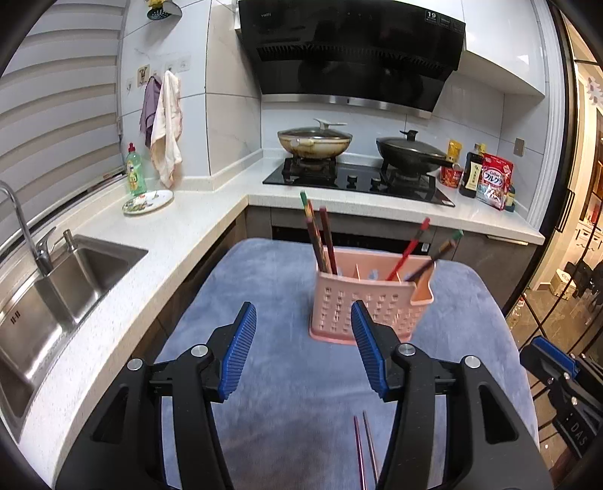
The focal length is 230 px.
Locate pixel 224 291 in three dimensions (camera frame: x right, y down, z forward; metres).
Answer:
(-0.161, 0.096, 0.452)

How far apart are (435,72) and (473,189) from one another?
23.05 inches

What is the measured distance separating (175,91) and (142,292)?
66.9 centimetres

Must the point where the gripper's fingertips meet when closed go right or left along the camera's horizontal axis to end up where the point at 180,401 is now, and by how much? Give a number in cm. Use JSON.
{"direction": "left", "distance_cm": 3.6}

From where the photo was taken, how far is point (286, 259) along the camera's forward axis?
1.812 ft

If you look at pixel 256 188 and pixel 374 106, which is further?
pixel 374 106

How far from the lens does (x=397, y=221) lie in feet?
2.42

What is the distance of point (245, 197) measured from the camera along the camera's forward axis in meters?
0.75

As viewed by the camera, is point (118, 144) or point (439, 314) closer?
point (439, 314)

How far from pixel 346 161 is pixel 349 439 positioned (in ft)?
3.99

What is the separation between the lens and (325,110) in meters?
1.08

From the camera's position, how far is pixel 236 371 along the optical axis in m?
0.08

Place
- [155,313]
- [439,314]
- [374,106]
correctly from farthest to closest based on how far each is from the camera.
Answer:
[374,106] → [439,314] → [155,313]

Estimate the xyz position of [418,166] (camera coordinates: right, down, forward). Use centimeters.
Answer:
(46.4, -31.3, 80.9)

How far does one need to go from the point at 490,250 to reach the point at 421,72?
2.747 feet

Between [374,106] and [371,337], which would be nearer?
[371,337]

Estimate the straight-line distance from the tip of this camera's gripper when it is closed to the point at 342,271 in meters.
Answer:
0.23

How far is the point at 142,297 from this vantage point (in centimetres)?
33.9

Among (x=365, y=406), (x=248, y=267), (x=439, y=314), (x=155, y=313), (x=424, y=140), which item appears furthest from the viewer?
(x=424, y=140)

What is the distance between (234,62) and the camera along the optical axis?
69.9 centimetres

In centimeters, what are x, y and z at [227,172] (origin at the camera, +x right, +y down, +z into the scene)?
(-29.7, -28.6, 86.2)

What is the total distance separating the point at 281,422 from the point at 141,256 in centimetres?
44.8

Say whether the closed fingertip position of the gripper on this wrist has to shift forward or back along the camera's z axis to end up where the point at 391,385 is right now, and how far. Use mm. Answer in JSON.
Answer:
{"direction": "back", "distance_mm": 67}

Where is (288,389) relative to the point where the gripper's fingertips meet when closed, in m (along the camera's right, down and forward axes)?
(-0.019, 0.175, 0.159)

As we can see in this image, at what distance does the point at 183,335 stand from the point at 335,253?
299 mm

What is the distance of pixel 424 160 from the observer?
2.473 feet

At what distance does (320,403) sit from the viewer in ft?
0.89
